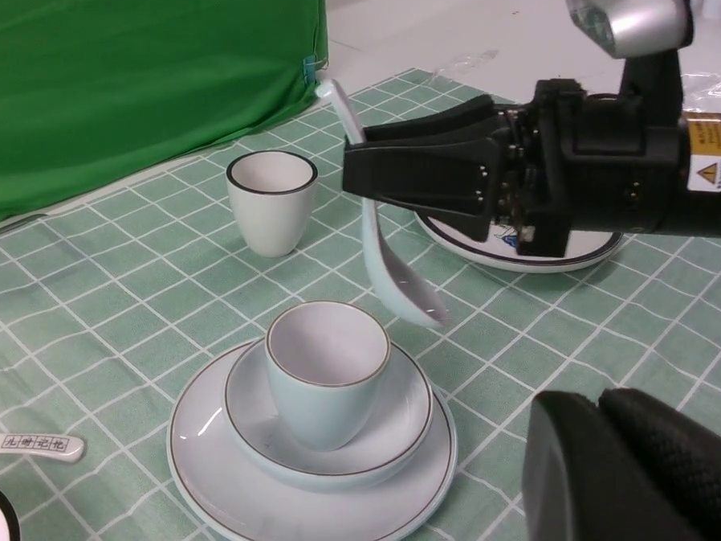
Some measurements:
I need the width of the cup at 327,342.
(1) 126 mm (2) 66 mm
2
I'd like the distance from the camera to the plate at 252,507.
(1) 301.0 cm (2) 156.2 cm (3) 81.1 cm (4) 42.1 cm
4
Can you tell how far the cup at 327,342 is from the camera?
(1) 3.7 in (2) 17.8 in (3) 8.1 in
2
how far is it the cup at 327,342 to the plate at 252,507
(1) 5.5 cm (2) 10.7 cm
2
